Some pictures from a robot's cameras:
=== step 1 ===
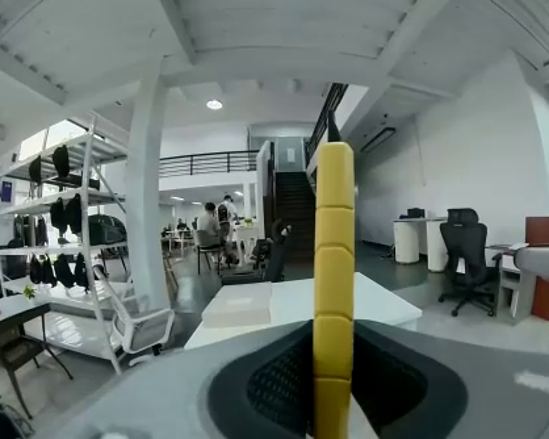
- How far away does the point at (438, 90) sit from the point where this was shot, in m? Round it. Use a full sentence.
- From where the picture was taken, the point at (438, 90) is about 1.7 m away.
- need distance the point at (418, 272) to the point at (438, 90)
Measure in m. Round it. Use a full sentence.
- A straight line from the point at (418, 272) to the point at (438, 90) would be 2.5 m long.
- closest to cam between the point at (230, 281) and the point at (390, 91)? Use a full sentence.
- Comparing the point at (230, 281) with the point at (390, 91), the nearer to the camera is the point at (230, 281).
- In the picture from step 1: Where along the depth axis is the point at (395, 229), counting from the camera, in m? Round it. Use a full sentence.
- The range from the camera to the point at (395, 229) is 2.8 m.
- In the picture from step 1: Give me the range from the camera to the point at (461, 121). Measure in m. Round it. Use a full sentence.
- In camera coordinates, the point at (461, 121) has a depth of 1.7 m.
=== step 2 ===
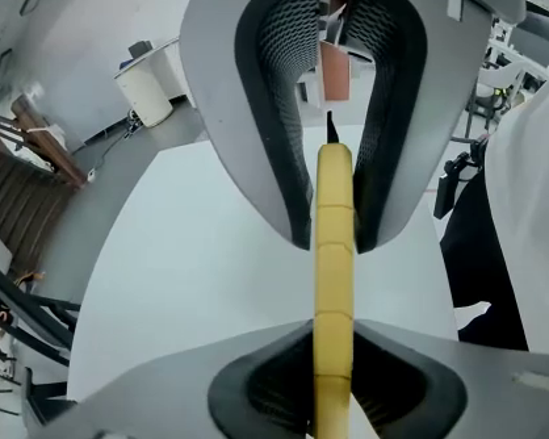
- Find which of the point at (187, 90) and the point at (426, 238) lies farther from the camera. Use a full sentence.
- Between the point at (187, 90) and the point at (426, 238), the more distant from the lens is the point at (187, 90).
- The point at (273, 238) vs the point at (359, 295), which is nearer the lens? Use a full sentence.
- Measured from the camera, the closer of the point at (273, 238) and the point at (359, 295) is the point at (359, 295).
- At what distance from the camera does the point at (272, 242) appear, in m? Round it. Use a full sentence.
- From the lens, the point at (272, 242) is about 0.3 m away.
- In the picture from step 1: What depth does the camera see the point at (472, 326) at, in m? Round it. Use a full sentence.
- The point at (472, 326) has a depth from the camera of 1.1 m.
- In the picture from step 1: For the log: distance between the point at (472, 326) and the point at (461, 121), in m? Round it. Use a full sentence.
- The distance of the point at (472, 326) from the point at (461, 121) is about 2.6 m.
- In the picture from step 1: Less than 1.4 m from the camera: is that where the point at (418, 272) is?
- no
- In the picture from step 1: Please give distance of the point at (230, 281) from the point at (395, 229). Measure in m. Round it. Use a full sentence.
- The estimated distance from the point at (395, 229) to the point at (230, 281) is 2.9 m.
